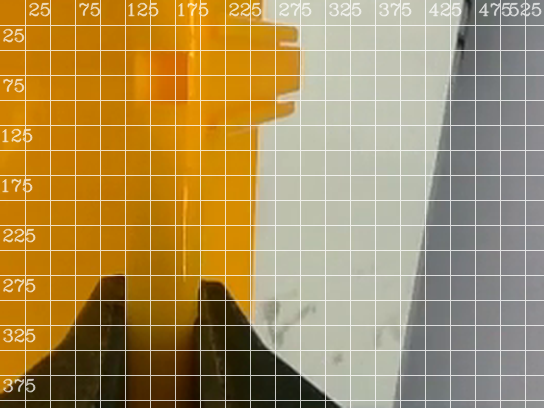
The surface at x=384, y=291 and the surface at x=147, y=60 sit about 35.8 cm from each other.
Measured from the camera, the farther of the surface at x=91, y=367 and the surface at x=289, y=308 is the surface at x=289, y=308.
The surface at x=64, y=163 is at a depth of 18.8 cm.
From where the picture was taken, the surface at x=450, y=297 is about 51.1 cm away.
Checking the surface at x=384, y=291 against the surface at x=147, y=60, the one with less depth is the surface at x=147, y=60.
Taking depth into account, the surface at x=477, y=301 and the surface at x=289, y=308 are 14.8 cm apart.
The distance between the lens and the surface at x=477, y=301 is 50.0 cm.
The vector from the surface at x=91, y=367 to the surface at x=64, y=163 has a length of 9.9 cm.
